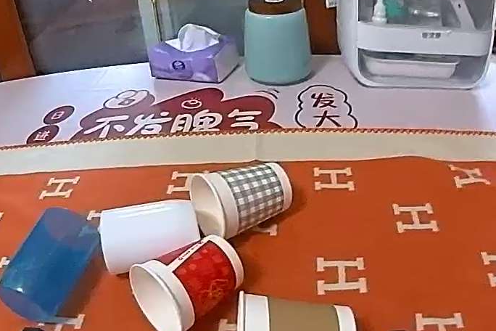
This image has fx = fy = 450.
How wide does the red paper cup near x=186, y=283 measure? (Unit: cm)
5.8cm, roughly.
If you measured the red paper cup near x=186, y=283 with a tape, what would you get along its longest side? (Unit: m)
0.099m, roughly.
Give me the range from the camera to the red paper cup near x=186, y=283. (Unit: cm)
That's 35.3cm.
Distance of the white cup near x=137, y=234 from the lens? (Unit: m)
Roughly 0.417m.
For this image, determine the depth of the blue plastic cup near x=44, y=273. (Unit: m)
Approximately 0.396m.
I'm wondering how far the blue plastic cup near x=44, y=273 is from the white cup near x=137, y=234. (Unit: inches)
They're about 3.8in apart.
